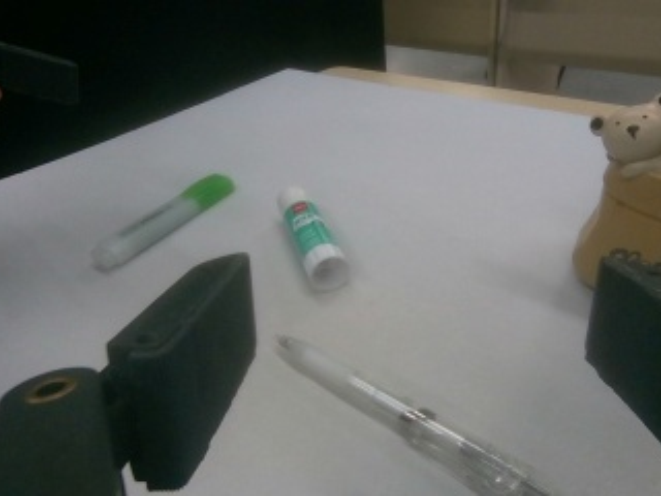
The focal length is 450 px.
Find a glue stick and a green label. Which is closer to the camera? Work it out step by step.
Glue stick: pixel (323, 261), depth: about 26.3 cm
Green label: pixel (304, 222), depth: about 29.3 cm
Depths: 26.3 < 29.3
Answer: glue stick
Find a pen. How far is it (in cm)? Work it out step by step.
Pixel: (201, 195)
Opposite edges: (96, 262), (228, 180)
Size in pixels = sqrt((228 - 96)^2 + (262 - 180)^2) = 155 px
Real size: about 11.8 cm
Distance from the camera = focal length * real size / size in pixels = 450 * 11.8 / 155 = 34.3 cm
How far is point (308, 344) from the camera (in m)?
0.24
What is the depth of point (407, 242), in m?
0.31
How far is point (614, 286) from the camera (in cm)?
8.7
